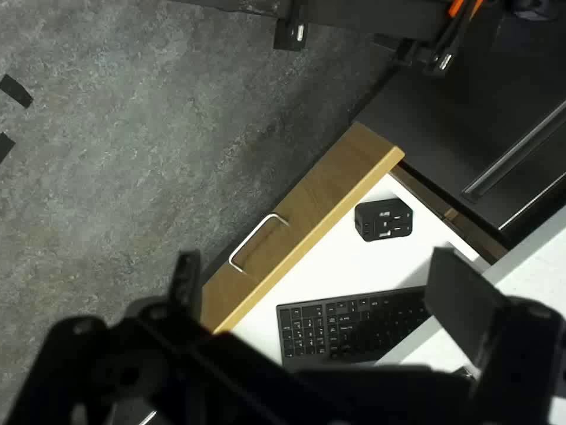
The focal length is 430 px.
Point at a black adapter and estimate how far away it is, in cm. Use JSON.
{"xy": [384, 219], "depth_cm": 65.2}
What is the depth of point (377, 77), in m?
1.31
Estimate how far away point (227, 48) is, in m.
1.26
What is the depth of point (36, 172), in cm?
139.4
